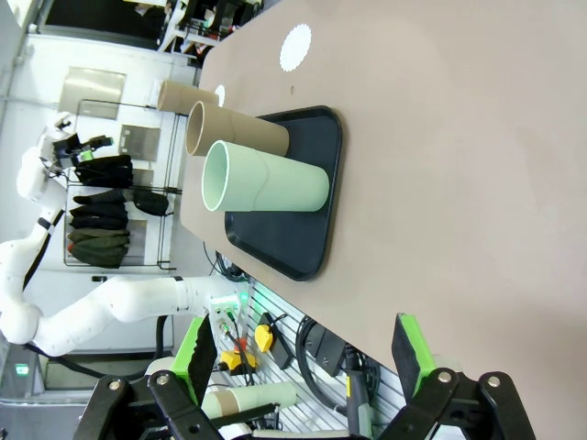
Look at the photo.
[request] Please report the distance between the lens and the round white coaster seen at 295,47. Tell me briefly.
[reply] The depth is 550 millimetres.
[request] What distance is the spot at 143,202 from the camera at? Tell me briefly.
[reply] The depth is 3726 millimetres.
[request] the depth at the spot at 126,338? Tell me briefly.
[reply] Roughly 4370 millimetres.
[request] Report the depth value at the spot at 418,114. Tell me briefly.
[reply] Somewhere near 343 millimetres.
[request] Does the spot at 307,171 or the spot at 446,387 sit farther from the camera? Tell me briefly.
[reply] The spot at 307,171 is further away.
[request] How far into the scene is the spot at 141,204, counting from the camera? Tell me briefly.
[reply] 3730 millimetres from the camera.
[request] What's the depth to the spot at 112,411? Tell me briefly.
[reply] The camera is 79 millimetres from the spot at 112,411.
